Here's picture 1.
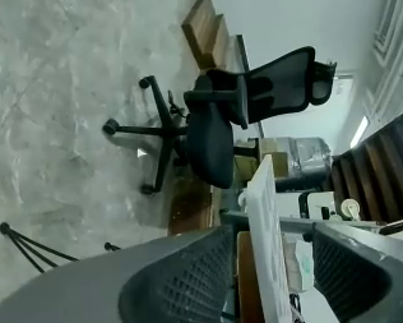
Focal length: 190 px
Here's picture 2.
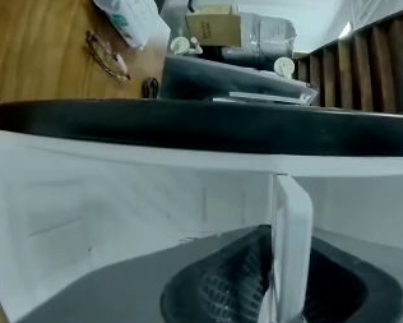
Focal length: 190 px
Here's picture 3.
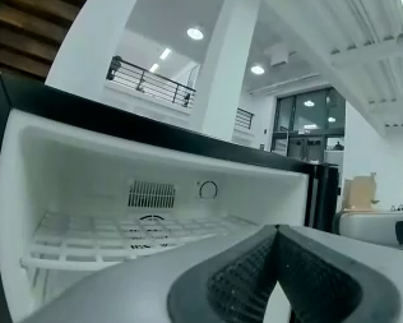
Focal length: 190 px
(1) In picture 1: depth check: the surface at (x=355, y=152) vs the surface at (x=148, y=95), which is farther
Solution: the surface at (x=355, y=152)
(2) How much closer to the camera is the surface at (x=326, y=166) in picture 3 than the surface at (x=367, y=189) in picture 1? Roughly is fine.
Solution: 1.7 metres
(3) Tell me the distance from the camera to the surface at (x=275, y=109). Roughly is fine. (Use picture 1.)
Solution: 1.2 metres
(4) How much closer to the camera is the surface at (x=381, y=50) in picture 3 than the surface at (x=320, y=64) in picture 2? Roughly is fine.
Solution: 0.9 metres
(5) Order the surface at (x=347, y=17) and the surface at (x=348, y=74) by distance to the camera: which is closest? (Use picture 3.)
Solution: the surface at (x=347, y=17)
